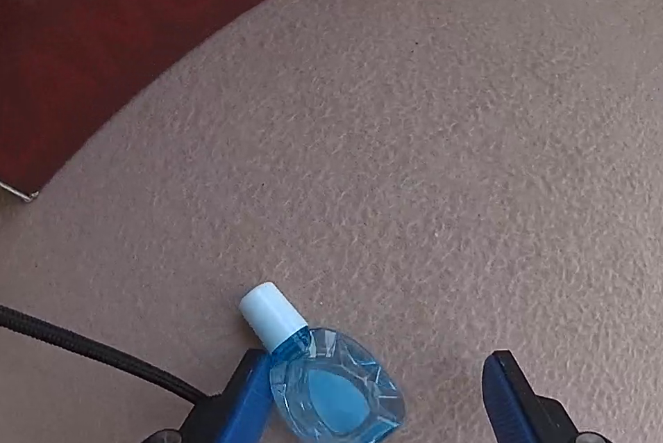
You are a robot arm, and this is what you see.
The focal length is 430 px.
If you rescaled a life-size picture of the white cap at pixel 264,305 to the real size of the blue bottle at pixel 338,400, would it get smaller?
no
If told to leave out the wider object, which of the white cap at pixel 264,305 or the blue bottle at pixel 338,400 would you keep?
the white cap
